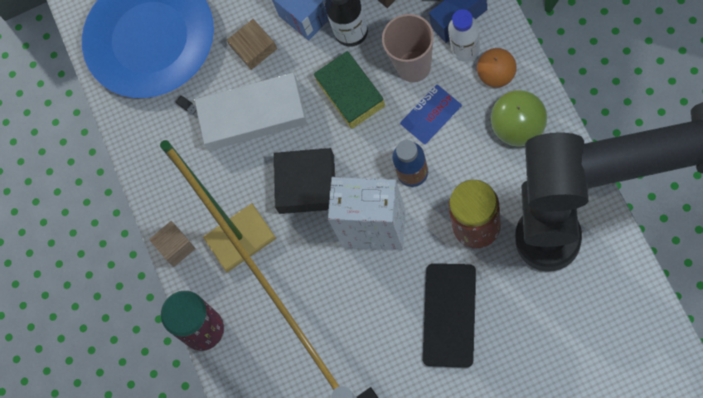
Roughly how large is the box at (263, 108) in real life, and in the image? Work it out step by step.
True size ≈ 16.3 cm
Edges: (200, 125), (301, 98)
Apparent size = √((301 − 200)² + (125 − 98)²) = 105 px
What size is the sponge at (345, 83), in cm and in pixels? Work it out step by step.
True size ≈ 10.6 cm
Edges: (330, 62), (369, 116)
Apparent size = √((369 − 330)² + (116 − 62)²) = 67 px
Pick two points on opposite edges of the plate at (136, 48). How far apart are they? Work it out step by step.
True size ≈ 21.0 cm
Edges: (82, 48), (210, 48)
Apparent size = 210 − 82 = 128 px
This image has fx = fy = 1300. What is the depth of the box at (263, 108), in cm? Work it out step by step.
Distance = focal length × true size / apparent size = 1300 × 16.3 / 105 = 201.8 cm
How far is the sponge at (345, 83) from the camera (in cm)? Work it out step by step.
Distance = focal length × true size / apparent size = 1300 × 10.6 / 67 = 205.7 cm
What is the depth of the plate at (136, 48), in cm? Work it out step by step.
Distance = focal length × true size / apparent size = 1300 × 21.0 / 128 = 213.3 cm
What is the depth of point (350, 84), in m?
1.99
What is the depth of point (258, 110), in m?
2.00
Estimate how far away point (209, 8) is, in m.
2.08
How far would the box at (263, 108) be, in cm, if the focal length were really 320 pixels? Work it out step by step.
Distance = focal length × true size / apparent size = 320 × 16.3 / 105 = 49.7 cm
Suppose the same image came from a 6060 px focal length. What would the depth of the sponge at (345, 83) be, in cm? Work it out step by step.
Distance = focal length × true size / apparent size = 6060 × 10.6 / 67 = 958.7 cm
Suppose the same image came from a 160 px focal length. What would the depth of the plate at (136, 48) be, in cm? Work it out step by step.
Distance = focal length × true size / apparent size = 160 × 21.0 / 128 = 26.2 cm
